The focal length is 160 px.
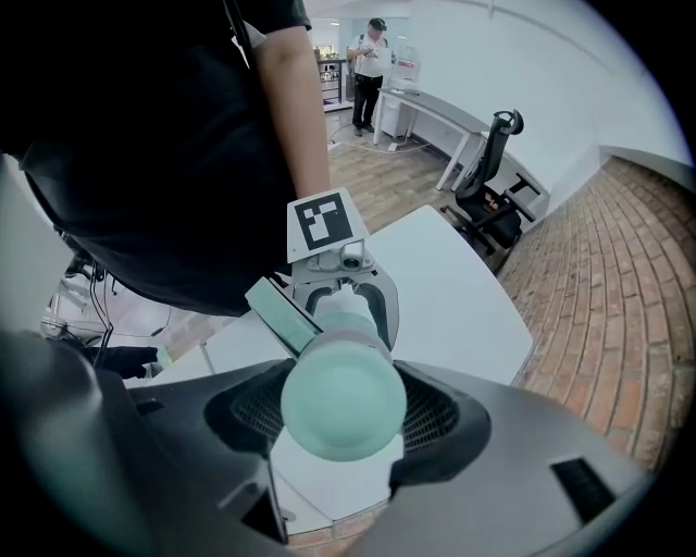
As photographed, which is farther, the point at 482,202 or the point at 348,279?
the point at 482,202

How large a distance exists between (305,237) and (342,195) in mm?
61

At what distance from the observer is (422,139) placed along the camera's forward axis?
75.34 inches

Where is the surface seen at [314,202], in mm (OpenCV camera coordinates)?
(-31, -85, 163)

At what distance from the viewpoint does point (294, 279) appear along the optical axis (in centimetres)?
19.5

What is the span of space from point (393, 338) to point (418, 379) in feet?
0.434

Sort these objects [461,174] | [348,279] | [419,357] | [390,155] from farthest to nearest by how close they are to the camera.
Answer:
[390,155], [461,174], [419,357], [348,279]

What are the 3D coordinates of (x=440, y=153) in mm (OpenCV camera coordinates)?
(1430, -1904, 1841)

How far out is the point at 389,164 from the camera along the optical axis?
5.677ft

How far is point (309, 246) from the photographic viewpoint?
17.0 cm

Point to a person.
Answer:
(370, 66)

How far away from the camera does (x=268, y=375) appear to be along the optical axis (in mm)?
68

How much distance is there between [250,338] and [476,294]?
0.607m

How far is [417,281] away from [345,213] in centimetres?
30.7

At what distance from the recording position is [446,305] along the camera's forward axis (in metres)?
0.382

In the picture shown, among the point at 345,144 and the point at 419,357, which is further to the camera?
the point at 345,144

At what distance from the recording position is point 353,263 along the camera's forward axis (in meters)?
0.191

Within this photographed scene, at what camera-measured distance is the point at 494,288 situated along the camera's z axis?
1.303 feet
